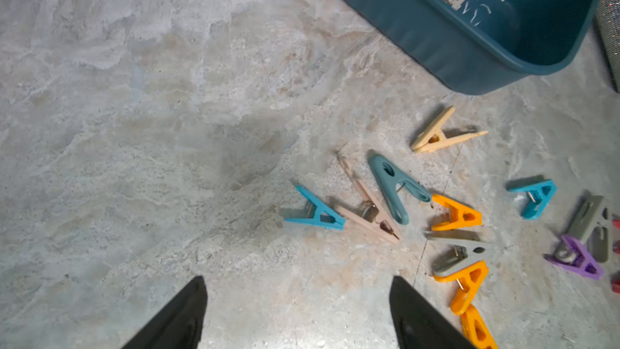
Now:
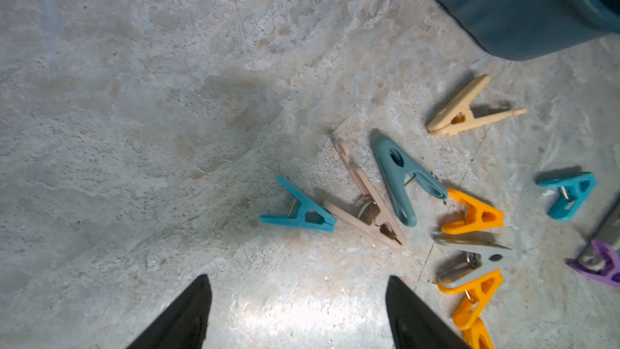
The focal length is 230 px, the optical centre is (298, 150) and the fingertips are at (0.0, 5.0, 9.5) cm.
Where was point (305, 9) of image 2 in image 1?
[312, 66]
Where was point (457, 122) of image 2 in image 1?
[433, 142]
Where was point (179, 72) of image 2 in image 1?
[224, 112]
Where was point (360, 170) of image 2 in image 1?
[361, 180]
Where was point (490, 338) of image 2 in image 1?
[485, 326]
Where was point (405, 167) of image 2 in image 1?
[396, 176]
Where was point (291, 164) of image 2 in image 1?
[307, 177]
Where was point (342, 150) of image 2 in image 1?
[346, 166]
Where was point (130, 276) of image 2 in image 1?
[184, 268]
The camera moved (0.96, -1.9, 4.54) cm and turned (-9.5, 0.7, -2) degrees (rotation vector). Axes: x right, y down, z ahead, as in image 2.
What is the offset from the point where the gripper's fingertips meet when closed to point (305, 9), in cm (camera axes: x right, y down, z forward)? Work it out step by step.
Same point in image 1: (312, 66)
Lens distortion: small, but non-square pixels can throw off triangulation
Depth ≈ 15.9 cm
Right of the camera ≈ 0.5 cm
Down from the camera ≈ -9.1 cm
Offset = (right, down, depth) − fingertips = (0.5, -9.1, 15.9) − (0.0, 5.0, 9.5) = (0.5, -14.1, 6.4) cm
Between the fingers? no
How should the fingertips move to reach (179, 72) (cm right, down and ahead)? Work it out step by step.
Same point in image 1: (224, 112)
Lens distortion: small
Corrected for the turn = (224, 112) rotated by (9.5, -0.7, 2) degrees = (220, 68)
Parallax in x = 220 − 179 = 41 px
Pixels from centre = 220 − 298 = -78 px
Depth = (focal length × move right − pixels from centre × move ahead) ÷ parallax = (230 × 0.96 − (-78) × 4.54) ÷ 41 = (220.8 − (-354.12)) ÷ 41 = 574.92 ÷ 41 = 14.0 cm
Right of the camera ≈ -7.2 cm
Down from the camera ≈ -4.5 cm
Offset = (right, down, depth) − fingertips = (-7.2, -4.5, 14.0) − (0.0, 5.0, 9.5) = (-7.2, -9.5, 4.5) cm
Between the fingers? no
